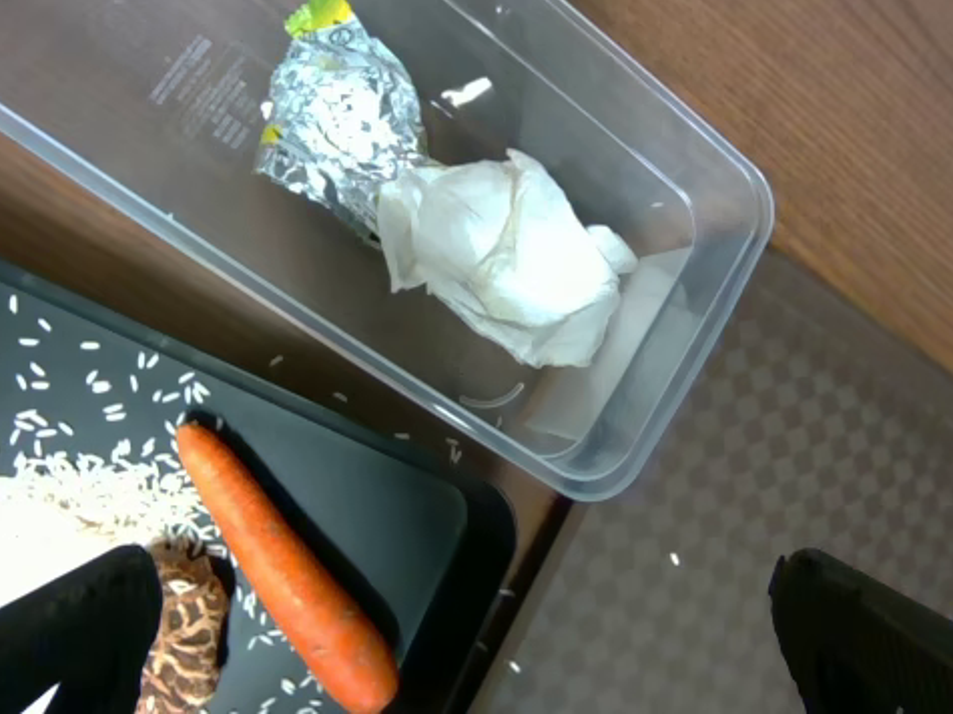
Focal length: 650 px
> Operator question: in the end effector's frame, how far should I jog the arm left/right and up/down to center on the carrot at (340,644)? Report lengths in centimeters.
In the gripper frame, pointing the fingers straight at the carrot at (340,644) calls for a shift of 5.1 centimeters to the left and 14.1 centimeters down.
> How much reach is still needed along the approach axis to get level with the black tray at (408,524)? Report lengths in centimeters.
15.4 centimeters from the fingertips.
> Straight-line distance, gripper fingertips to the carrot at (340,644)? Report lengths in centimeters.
18.3 centimeters.
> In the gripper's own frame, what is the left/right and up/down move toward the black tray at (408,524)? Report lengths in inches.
You'd move 1.1 inches to the left and 4.8 inches down.
